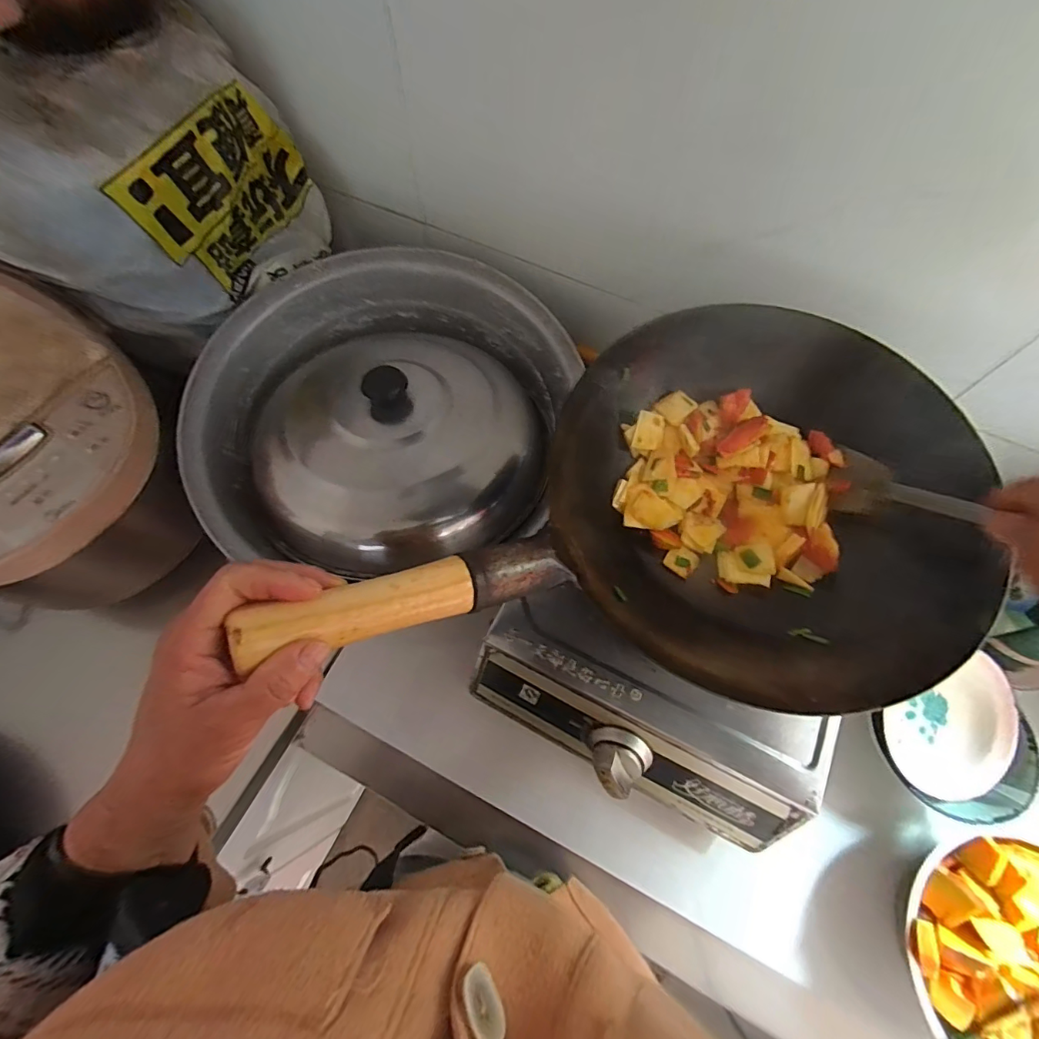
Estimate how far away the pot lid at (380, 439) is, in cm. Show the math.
Opposite edges: (250, 454), (545, 454)
True span ≈ 29.1 cm
Apparent span = 545 - 250 = 295 px
Focal length ≈ 480 px
Distance from the camera = focal length × true span / apparent span = 480 × 29.1 / 295 = 47.3 cm
